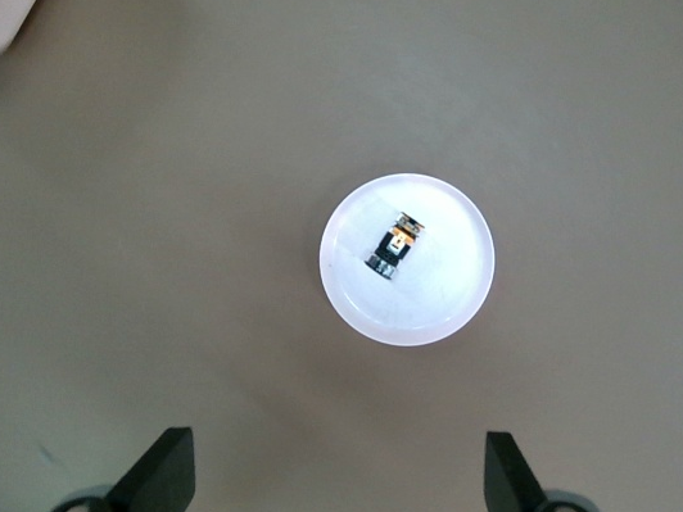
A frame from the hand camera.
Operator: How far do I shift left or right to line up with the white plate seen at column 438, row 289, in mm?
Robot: Right 81mm
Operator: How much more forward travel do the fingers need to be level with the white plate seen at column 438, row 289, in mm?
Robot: About 379mm
